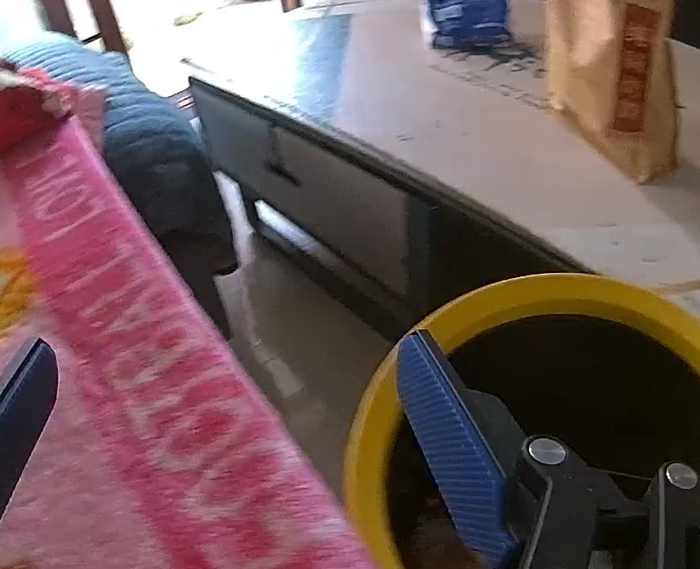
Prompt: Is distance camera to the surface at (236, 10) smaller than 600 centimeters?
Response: Yes.

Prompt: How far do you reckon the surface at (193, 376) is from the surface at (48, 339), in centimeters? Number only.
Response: 10.3

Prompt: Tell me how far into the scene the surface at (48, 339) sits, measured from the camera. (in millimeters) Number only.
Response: 276

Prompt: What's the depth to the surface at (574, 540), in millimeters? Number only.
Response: 66

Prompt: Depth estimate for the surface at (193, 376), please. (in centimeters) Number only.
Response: 25.4

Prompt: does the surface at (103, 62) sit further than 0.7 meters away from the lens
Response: Yes.

